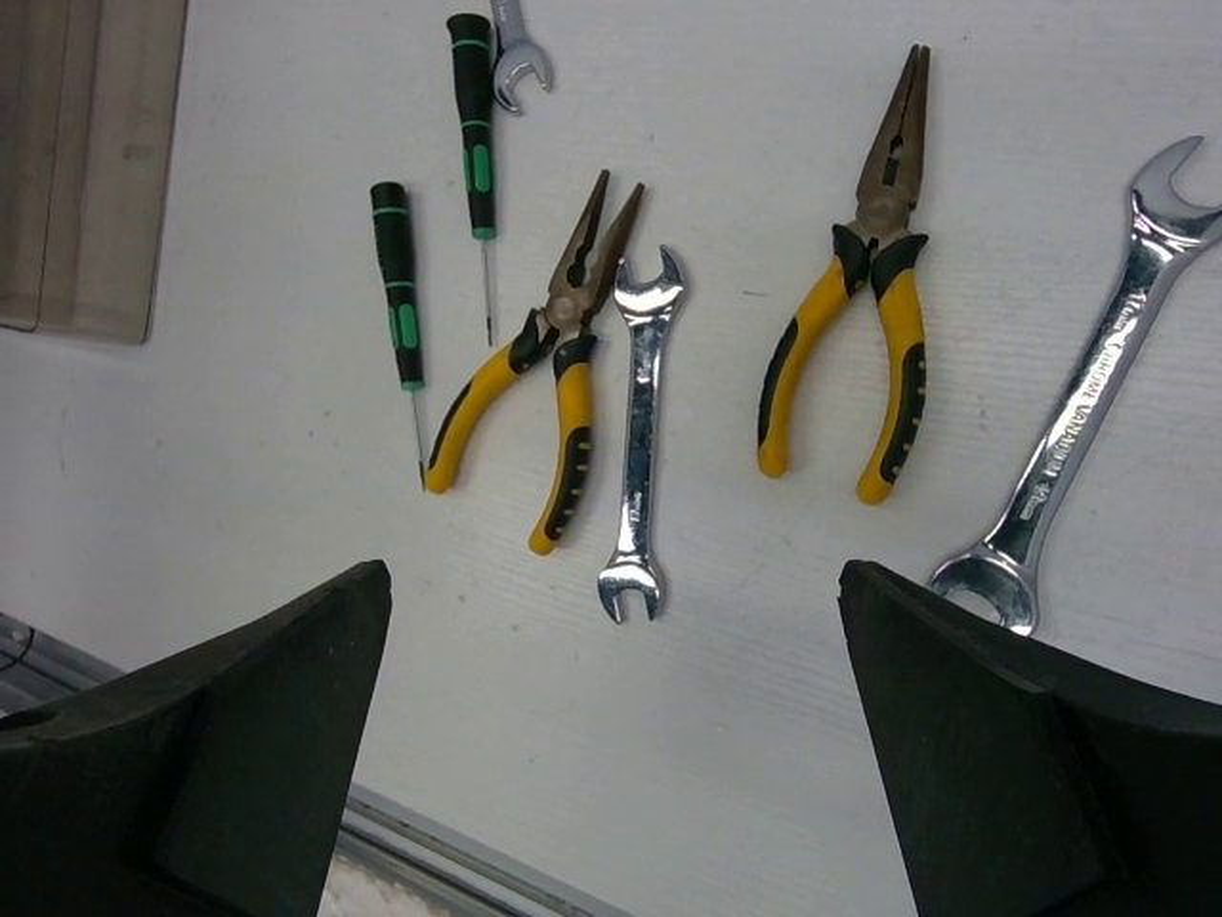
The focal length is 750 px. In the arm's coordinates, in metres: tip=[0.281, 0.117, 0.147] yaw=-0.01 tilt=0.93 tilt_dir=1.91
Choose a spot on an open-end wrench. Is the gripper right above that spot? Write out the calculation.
Open-end wrench: pixel (520, 58)
Spot straight below the gripper: (784, 526)
Gap right in the image ~ -0.114 m
Gap up in the image ~ 0.208 m
Image right, in the arm's axes = (cos(yaw), sin(yaw)) = (cos(-0.01), sin(-0.01)) = (1.000, -0.010)
Image up, in the arm's axes = (-sin(yaw), cos(yaw)) = (0.010, 1.000)
Move = gap right * image right + gap up * image up = -0.114 * (1.000, -0.010) + 0.208 * (0.010, 1.000) = (-0.112, 0.209) m
Goal = tip + move = (0.281, 0.117) + (-0.112, 0.209) = (0.169, 0.326) m
Length of the move = sqrt((-0.112)**2 + 0.209**2) = 0.237 m
Lined up (within 0.02 m)? 0.237 >= 0.02, so no
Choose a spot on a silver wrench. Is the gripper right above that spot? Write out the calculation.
Silver wrench: pixel (1173, 230)
Spot straight below the gripper: (784, 526)
Gap right in the image ~ 0.127 m
Gap up in the image ~ 0.098 m
Image right, in the arm's axes = (cos(yaw), sin(yaw)) = (cos(-0.01), sin(-0.01)) = (1.000, -0.010)
Image up, in the arm's axes = (-sin(yaw), cos(yaw)) = (0.010, 1.000)
Move = gap right * image right + gap up * image up = 0.127 * (1.000, -0.010) + 0.098 * (0.010, 1.000) = (0.128, 0.097) m
Goal = tip + move = (0.281, 0.117) + (0.128, 0.097) = (0.409, 0.214) m
Length of the move = sqrt(0.128**2 + 0.097**2) = 0.161 m
Lined up (within 0.02 m)? 0.161 >= 0.02, so no
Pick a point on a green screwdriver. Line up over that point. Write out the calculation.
Green screwdriver: pixel (392, 211)
Spot straight below the gripper: (784, 526)
Gap right in the image ~ -0.178 m
Gap up in the image ~ 0.146 m
Image right, in the arm's axes = (cos(yaw), sin(yaw)) = (cos(-0.01), sin(-0.01)) = (1.000, -0.010)
Image up, in the arm's axes = (-sin(yaw), cos(yaw)) = (0.010, 1.000)
Move = gap right * image right + gap up * image up = -0.178 * (1.000, -0.010) + 0.146 * (0.010, 1.000) = (-0.177, 0.148) m
Goal = tip + move = (0.281, 0.117) + (-0.177, 0.148) = (0.104, 0.265) m
Length of the move = sqrt((-0.177)**2 + 0.148**2) = 0.231 m
Lined up before the move (within 0.02 m)? 0.231 >= 0.02, so no
